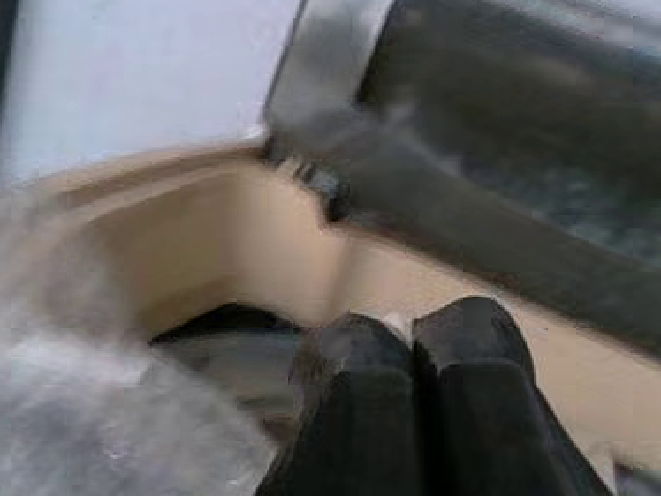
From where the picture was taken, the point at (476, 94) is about 45 cm away.
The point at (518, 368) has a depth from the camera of 7 cm.
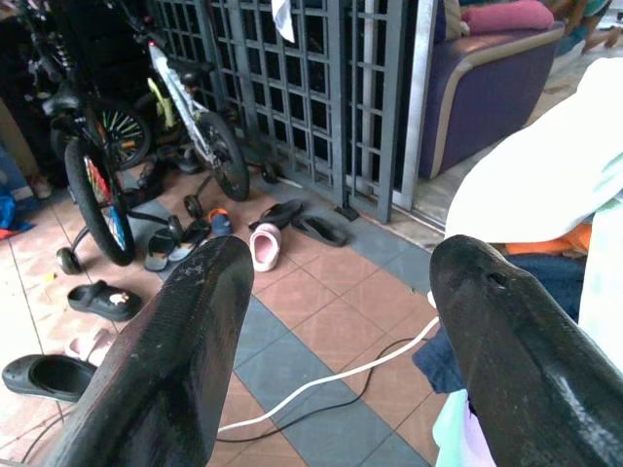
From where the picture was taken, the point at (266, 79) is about 153 cm away.
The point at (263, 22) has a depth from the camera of 143 cm.
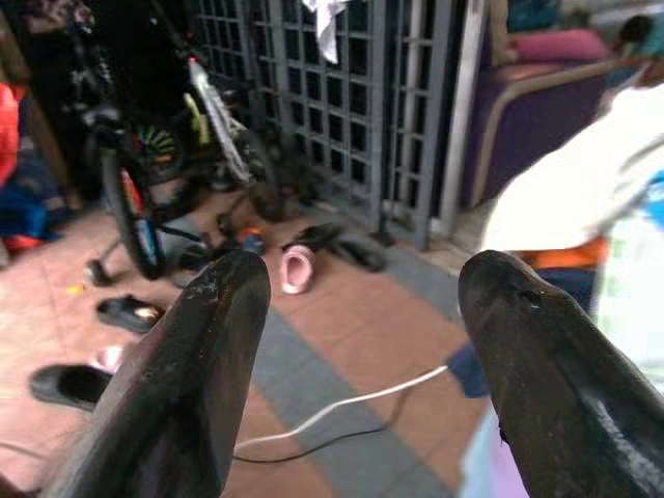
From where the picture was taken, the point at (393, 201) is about 147 cm away.
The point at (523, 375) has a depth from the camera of 8 cm.
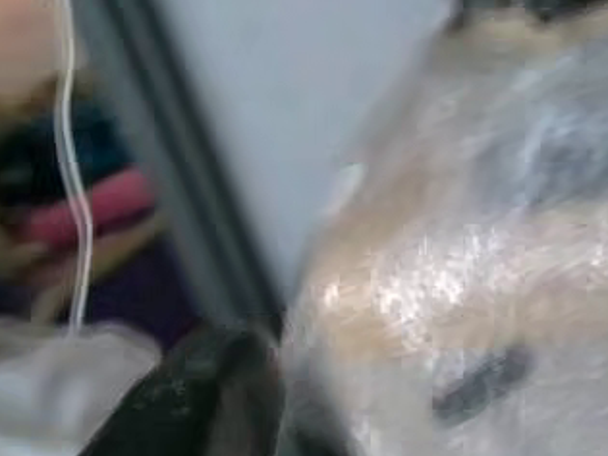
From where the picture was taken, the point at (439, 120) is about 39 cm away.
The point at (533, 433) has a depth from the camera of 34 cm.
